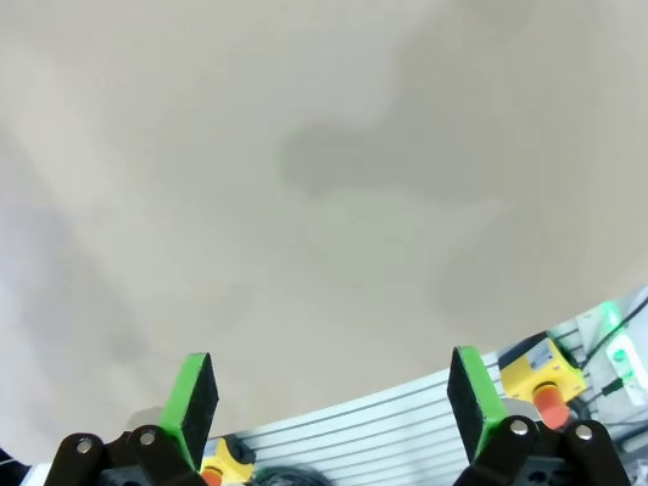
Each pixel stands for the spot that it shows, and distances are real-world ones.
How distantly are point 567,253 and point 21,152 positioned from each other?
0.404 meters

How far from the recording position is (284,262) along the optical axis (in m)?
0.297

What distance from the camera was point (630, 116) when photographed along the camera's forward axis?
215 mm

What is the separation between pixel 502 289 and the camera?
28.6cm

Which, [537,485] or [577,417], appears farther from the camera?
[577,417]

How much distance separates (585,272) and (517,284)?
0.169 ft

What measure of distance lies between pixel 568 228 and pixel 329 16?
0.196 m

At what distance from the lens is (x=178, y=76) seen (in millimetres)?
241

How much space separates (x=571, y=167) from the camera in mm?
237

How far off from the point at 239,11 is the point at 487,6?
13.5 centimetres

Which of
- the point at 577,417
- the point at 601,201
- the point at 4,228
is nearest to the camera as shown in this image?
the point at 601,201

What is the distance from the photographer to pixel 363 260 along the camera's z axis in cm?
28.8

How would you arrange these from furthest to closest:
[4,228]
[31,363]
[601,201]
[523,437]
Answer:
[31,363]
[4,228]
[601,201]
[523,437]

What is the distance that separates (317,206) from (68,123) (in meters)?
0.183

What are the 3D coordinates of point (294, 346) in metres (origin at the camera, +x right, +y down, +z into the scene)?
(-0.023, 0.080, 0.335)

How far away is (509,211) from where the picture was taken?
258 mm

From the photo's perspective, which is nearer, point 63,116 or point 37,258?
point 63,116

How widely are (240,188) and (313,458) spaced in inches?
20.76

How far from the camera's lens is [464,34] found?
0.690 ft

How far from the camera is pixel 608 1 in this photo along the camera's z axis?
0.606 feet

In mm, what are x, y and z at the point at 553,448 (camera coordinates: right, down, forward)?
(54, 49, 87)

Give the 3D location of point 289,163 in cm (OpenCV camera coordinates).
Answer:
(-2.1, -4.7, 26.1)
